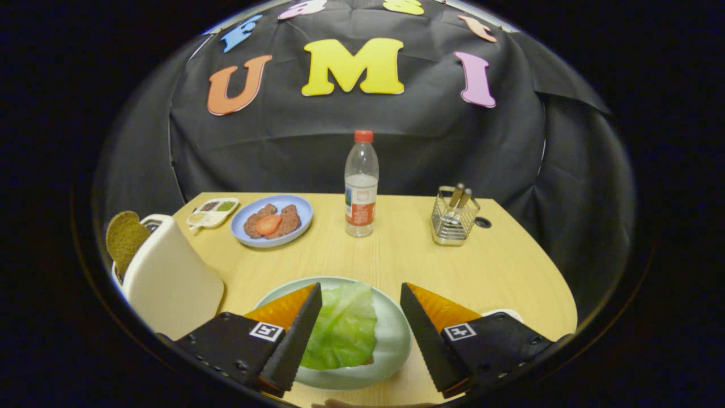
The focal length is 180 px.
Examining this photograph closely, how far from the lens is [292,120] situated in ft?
1.77

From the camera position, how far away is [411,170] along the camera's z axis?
67.2 centimetres

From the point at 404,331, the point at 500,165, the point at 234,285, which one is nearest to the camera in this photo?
the point at 404,331

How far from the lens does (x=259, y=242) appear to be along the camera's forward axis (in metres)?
0.30

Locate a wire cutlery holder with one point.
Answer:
[453,218]

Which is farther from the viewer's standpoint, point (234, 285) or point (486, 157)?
point (486, 157)

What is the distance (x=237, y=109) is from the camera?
46.3 cm

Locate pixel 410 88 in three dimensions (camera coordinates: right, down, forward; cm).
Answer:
(15.2, -48.8, 50.3)

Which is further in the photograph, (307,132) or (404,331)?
(307,132)

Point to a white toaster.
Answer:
(170, 281)

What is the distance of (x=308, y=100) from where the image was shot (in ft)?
1.68

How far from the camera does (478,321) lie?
66 millimetres

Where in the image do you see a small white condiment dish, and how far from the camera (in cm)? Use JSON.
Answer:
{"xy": [213, 212], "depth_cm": 39.1}

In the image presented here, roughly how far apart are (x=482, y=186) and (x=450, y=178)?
176mm

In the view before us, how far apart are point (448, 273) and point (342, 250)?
20.8cm

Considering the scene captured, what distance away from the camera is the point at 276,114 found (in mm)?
518

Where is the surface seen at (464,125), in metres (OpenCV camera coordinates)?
(0.377, -0.367, 0.566)

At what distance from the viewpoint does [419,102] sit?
53.0 centimetres

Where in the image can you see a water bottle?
(361, 183)

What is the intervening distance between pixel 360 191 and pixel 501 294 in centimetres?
35.1

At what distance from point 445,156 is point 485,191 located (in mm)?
274

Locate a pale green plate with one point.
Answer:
[393, 345]

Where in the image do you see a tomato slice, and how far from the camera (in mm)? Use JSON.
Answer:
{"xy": [272, 221], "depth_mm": 367}
